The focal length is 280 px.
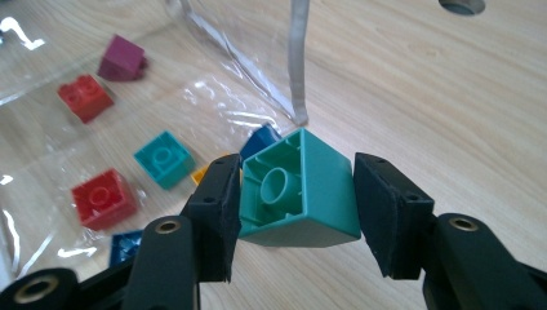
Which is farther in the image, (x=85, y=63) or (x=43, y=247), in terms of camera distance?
(x=85, y=63)

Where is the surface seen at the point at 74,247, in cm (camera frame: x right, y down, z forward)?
(-14.2, 6.6, 19.9)

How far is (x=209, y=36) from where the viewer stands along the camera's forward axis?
0.300 metres

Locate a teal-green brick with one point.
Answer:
(303, 194)

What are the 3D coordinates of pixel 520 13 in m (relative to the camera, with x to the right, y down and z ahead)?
(0.266, -0.152, 0.300)

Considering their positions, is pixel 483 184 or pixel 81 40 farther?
pixel 81 40

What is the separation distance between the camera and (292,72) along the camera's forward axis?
186mm

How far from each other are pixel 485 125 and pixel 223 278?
0.256m

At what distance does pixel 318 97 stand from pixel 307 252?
136 millimetres

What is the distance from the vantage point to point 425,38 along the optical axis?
28.8 cm

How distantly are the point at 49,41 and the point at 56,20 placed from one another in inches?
1.50

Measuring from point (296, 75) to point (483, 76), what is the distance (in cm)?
19.6

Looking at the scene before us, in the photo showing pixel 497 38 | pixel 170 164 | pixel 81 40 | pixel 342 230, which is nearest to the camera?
pixel 342 230

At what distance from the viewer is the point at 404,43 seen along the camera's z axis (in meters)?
0.285

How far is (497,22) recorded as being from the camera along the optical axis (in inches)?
11.59

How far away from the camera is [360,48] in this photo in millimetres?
284

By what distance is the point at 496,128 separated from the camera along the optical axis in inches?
9.17

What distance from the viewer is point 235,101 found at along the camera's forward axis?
0.257 m
